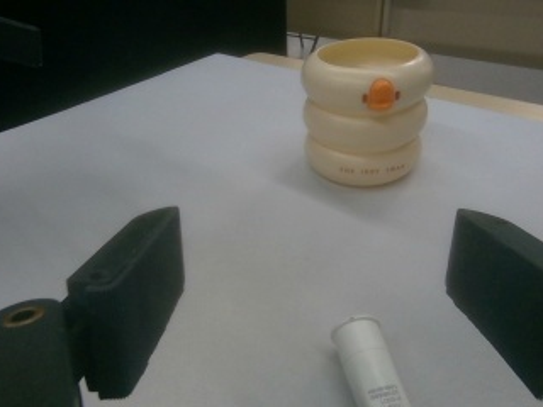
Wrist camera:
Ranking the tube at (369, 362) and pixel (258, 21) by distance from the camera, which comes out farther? That would be pixel (258, 21).
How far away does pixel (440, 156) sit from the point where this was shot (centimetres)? Pixel (440, 156) sits about 34.5 centimetres away.
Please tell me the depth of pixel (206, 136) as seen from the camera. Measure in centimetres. Estimated at 41.8 centimetres.
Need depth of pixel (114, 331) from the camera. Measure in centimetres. Estimated at 6.4 centimetres.
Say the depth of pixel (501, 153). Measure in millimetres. Approximately 341 millimetres.
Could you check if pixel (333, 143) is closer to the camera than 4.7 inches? no
